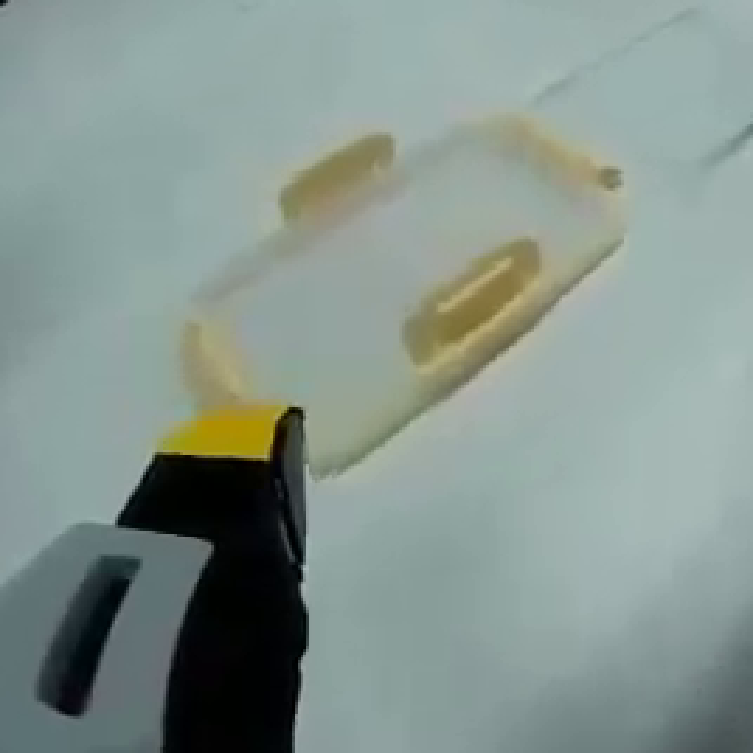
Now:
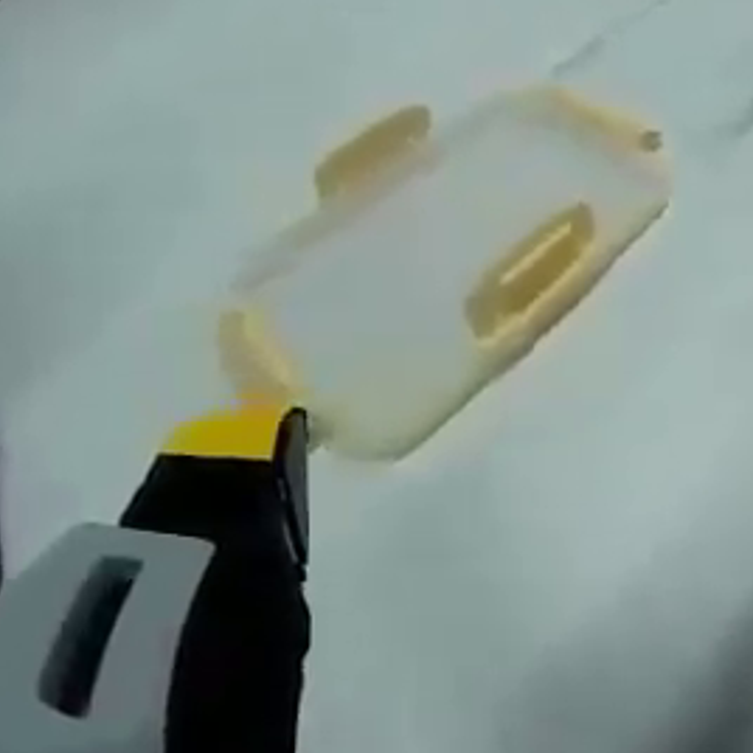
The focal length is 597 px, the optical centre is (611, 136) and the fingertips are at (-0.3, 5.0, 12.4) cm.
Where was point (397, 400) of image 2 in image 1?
[342, 417]
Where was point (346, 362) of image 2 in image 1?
[298, 376]
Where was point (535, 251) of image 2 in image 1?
[474, 283]
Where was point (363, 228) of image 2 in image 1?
[323, 251]
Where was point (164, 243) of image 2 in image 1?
[139, 252]
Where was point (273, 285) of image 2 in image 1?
[237, 298]
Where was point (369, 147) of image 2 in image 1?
[332, 173]
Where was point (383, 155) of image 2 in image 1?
[344, 182]
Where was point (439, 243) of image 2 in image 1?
[393, 269]
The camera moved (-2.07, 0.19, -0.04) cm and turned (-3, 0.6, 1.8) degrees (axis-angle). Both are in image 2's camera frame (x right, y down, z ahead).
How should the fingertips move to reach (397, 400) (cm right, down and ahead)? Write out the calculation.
Same point in image 1: (342, 417)
Lens distortion: too large to triangulate
Depth by eye ≈ 17.9 cm
Right of the camera ≈ -7.3 cm
Down from the camera ≈ 9.0 cm
From the fingertips = (right, down, depth) − fingertips = (-7.3, 9.0, 17.9) − (-0.3, 5.0, 12.4) = (-7.0, 4.0, 5.5) cm
Between the fingers? no
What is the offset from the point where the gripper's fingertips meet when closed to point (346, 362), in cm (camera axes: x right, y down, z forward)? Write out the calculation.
Same point in image 1: (298, 376)
Lens distortion: too large to triangulate
Depth by eye ≈ 18.9 cm
Right of the camera ≈ -9.6 cm
Down from the camera ≈ 8.1 cm
From the fingertips = (right, down, depth) − fingertips = (-9.6, 8.1, 18.9) − (-0.3, 5.0, 12.4) = (-9.3, 3.1, 6.5) cm
Between the fingers? no
